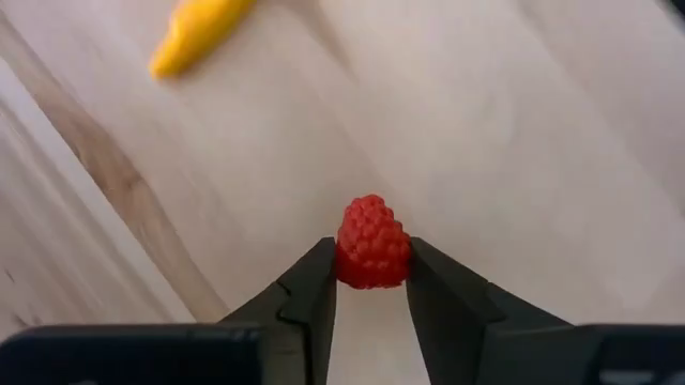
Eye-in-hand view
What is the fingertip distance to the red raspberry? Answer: ~1.4 cm
